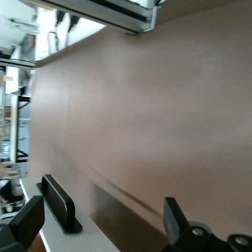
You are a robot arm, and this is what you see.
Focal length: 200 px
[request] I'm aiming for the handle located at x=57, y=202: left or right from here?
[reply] Looks like left.
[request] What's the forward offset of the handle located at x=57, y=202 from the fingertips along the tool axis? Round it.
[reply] About 18 cm along the axis.
